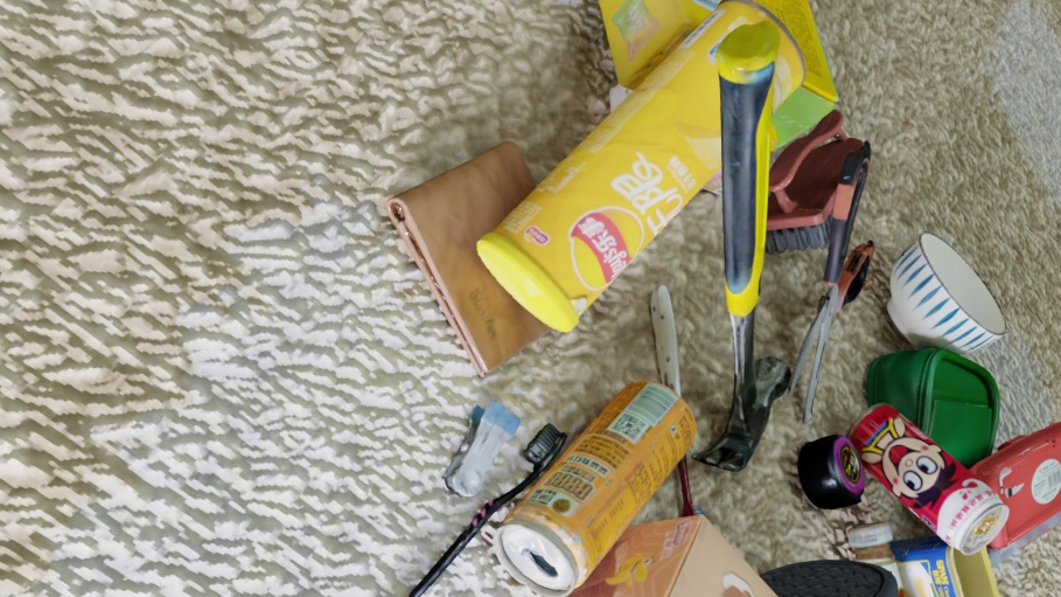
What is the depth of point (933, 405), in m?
0.914
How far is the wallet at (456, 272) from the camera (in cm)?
64.0
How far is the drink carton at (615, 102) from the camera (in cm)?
77.5
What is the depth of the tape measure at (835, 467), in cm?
83.5
